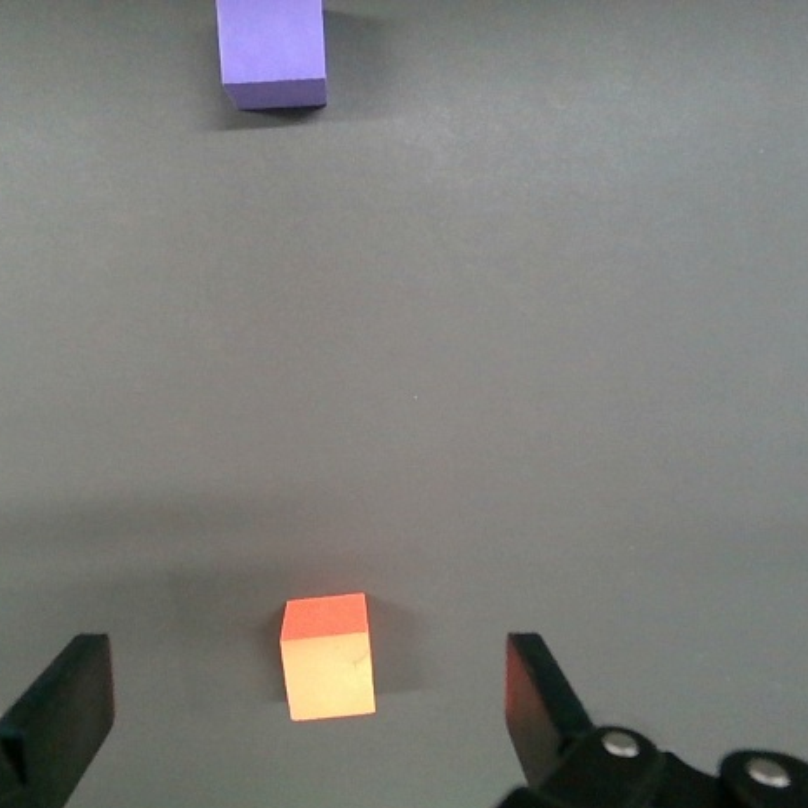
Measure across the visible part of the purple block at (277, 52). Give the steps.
Actual size ≈ 6.0 cm
Opposite edges: (221, 55), (323, 50)
Size in pixels = √((323 - 221)² + (55 - 50)²) = 102 px
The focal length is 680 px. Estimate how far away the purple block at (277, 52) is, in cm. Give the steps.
Depth = focal length × actual size / size in pixels = 680 × 6.0 / 102 = 40.0 cm
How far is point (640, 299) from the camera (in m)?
0.47
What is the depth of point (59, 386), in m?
0.49
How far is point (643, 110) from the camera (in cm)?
45.1
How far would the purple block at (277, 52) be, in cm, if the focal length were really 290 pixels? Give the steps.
Depth = focal length × actual size / size in pixels = 290 × 6.0 / 102 = 17.1 cm
